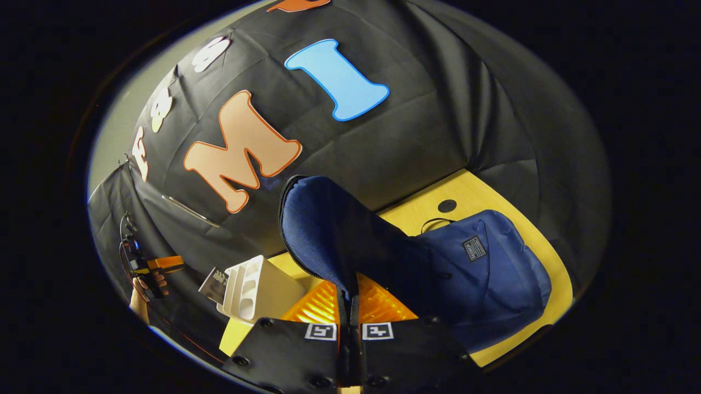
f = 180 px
How much distance separates the camera from pixel column 445, row 180, in m? Leave out the unit. -> 0.51
Do you think pixel column 379, row 306 or the yellow table seen at column 476, row 189 is closer to the camera? -> pixel column 379, row 306
Identify whichever of pixel column 233, row 285 and pixel column 423, row 86 lies farther from the camera. -> pixel column 233, row 285
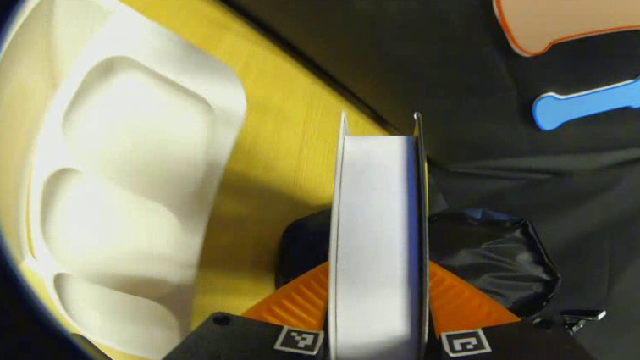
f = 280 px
How much distance separates the camera from the book seen at column 377, row 219, in m? Leave out the unit. -> 0.12
Do you think pixel column 552, row 166 or pixel column 306, row 315 is closer to the camera? -> pixel column 306, row 315
Identify whichever of pixel column 561, row 104 and pixel column 394, row 122 lies farther from the camera. -> pixel column 394, row 122
